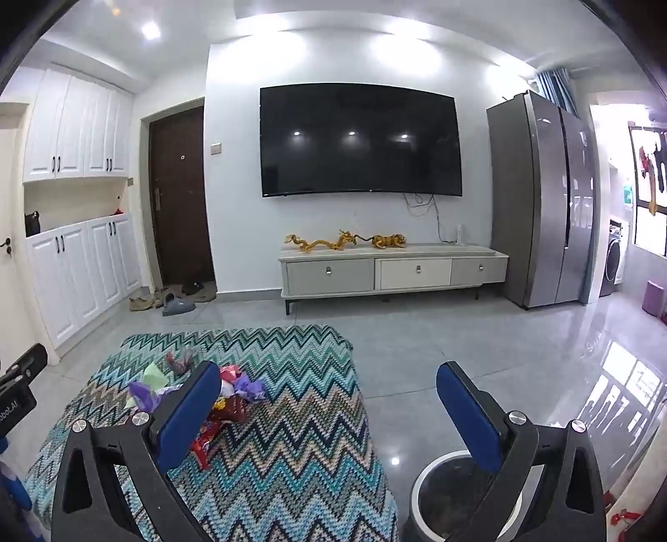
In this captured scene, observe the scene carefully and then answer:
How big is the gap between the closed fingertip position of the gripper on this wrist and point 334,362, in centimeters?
36.1

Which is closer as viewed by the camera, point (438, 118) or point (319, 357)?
point (319, 357)

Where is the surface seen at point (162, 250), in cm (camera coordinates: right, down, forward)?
(-187.9, -44.8, 243.4)

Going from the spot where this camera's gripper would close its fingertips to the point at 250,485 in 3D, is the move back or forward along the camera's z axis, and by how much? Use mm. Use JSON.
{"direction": "forward", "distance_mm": 105}

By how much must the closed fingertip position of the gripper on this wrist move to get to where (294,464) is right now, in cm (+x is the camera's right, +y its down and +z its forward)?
(-4.5, 18.4, 14.0)

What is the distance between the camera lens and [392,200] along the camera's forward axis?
6.051 ft

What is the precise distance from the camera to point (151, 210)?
88.58 inches

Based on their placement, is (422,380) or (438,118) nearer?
(422,380)

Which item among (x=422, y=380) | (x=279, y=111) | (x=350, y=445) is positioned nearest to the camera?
(x=350, y=445)

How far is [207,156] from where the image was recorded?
5.374 feet

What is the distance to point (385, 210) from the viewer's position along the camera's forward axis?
6.129 ft

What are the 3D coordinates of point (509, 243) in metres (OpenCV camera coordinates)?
(1.491, -0.390, 1.717)

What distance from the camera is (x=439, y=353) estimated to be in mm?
1259

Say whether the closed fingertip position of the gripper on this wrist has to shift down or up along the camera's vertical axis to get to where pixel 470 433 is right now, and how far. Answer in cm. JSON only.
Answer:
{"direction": "down", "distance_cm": 1.9}

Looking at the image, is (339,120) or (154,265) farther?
(154,265)

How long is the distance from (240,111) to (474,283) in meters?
2.271

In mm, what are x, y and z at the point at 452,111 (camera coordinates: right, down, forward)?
(996, -1444, 1524)

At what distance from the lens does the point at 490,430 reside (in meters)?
0.066

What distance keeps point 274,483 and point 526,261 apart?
6.864 ft

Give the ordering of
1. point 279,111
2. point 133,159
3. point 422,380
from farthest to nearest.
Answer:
1. point 133,159
2. point 279,111
3. point 422,380

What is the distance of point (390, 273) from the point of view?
1.741 metres

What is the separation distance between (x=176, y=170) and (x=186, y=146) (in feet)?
0.900

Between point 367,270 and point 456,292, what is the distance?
0.898m

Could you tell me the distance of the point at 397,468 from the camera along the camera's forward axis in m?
0.658

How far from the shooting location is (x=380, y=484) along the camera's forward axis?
0.780 ft

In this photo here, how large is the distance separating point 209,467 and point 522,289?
218.0cm

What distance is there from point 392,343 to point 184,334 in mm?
1098
